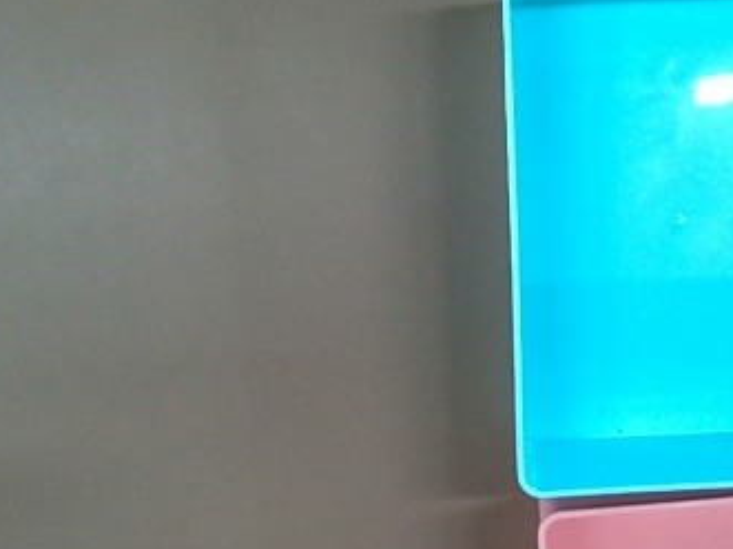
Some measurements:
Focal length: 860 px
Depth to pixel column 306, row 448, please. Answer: about 608 mm
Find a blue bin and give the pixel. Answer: column 716, row 198
